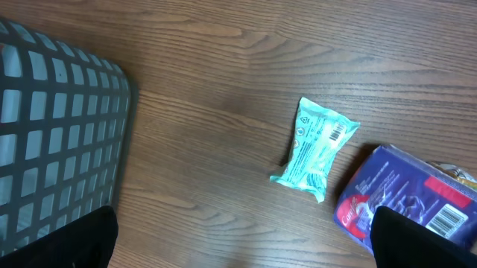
do i go right to grab the purple pack seen at (396,182)? yes
Which way is the teal packet seen at (325,129), left or right of the gripper jaws? right
How far is the teal packet seen at (325,129) beyond where the jaws currently end, along the gripper axis? Report lengths in cm. roughly 22.6 cm
